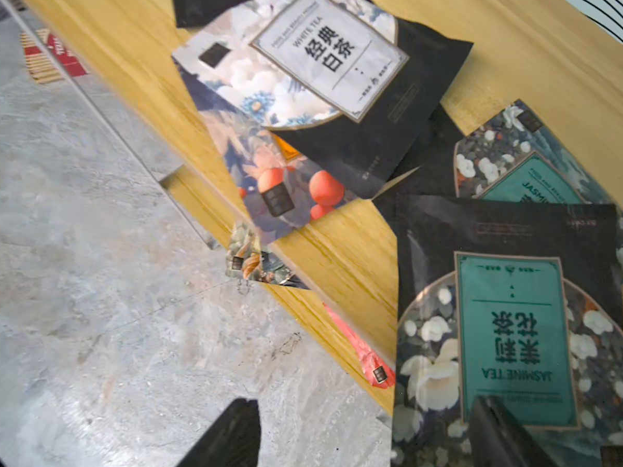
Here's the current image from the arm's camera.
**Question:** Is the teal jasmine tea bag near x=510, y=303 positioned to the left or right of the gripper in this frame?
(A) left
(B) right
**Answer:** (B)

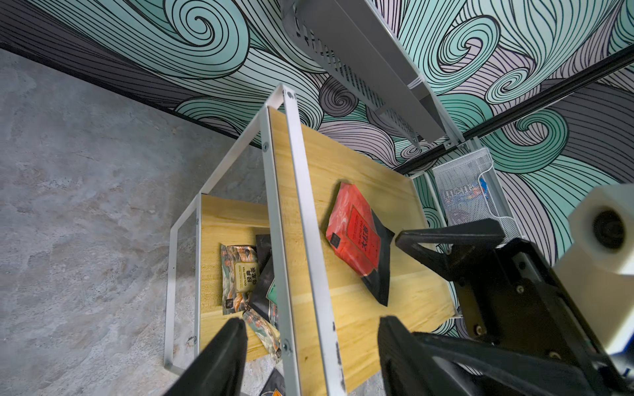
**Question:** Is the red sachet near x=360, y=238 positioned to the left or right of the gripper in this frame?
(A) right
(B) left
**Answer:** (A)

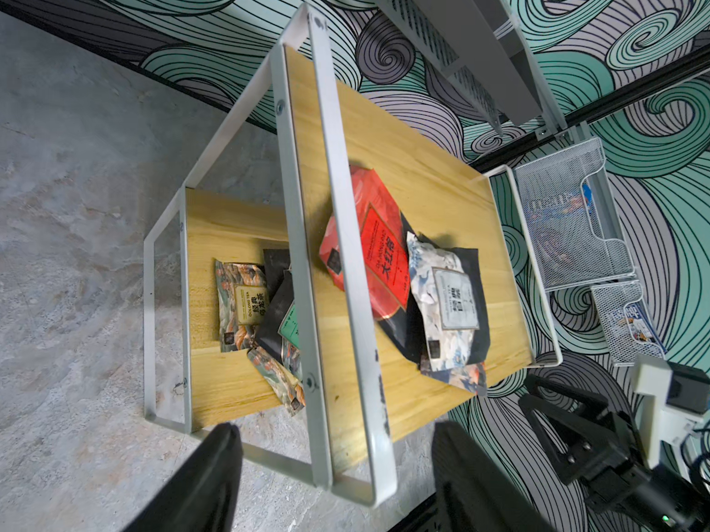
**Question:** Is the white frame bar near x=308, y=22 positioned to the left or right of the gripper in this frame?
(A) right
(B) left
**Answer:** (B)

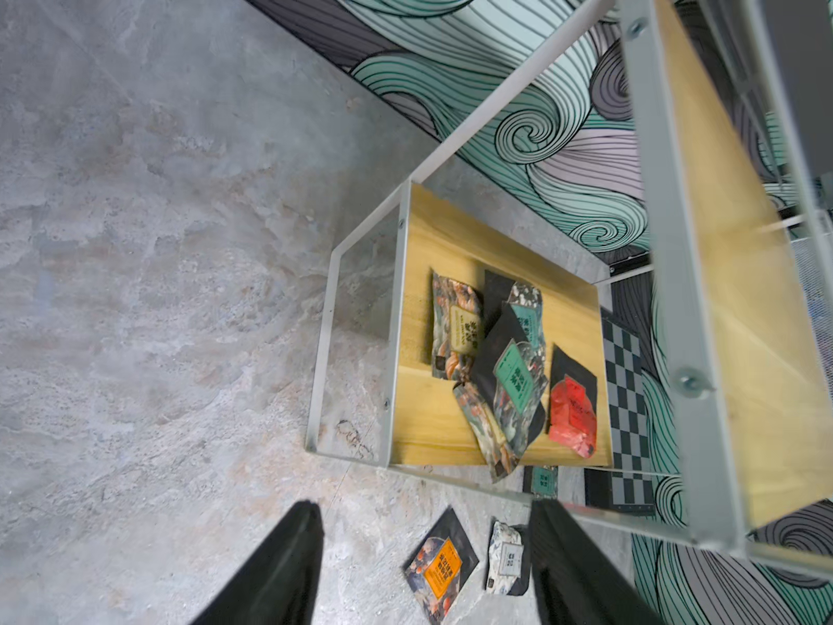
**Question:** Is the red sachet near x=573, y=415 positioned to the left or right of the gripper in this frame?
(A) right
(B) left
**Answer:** (A)

